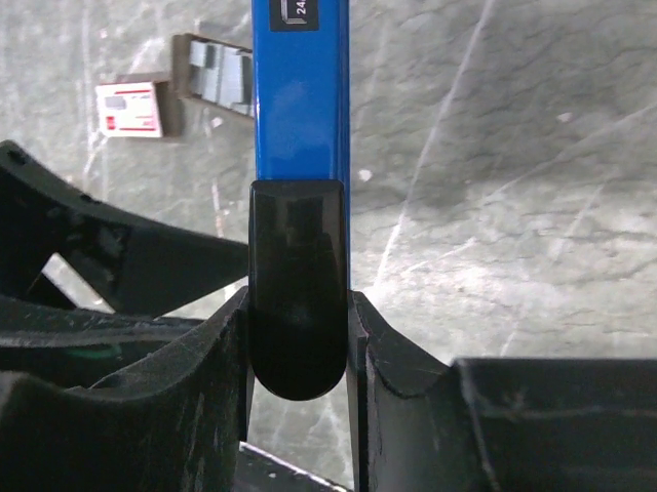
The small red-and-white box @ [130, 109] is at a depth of 12.2 in.
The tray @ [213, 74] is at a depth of 10.7 in.
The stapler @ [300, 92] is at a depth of 4.7 in.
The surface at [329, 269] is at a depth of 4.8 in.
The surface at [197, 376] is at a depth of 3.1 in.
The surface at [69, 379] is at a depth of 5.3 in.
